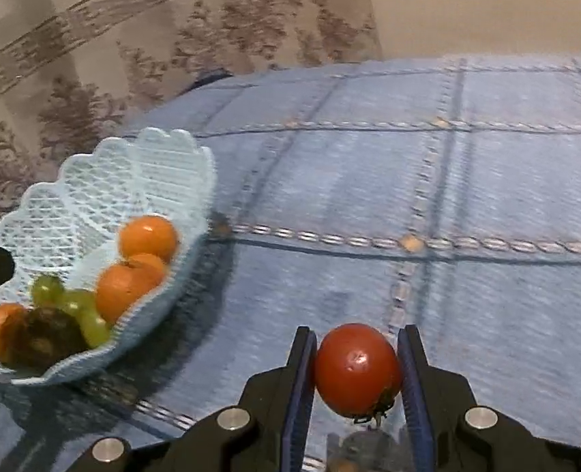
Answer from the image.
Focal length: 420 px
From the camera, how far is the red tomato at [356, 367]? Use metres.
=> 0.102m
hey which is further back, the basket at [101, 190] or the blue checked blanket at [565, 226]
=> The basket
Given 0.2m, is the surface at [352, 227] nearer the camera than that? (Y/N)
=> N
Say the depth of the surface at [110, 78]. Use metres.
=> 0.456m
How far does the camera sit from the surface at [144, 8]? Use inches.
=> 20.7in
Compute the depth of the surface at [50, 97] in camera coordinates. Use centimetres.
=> 44.4cm
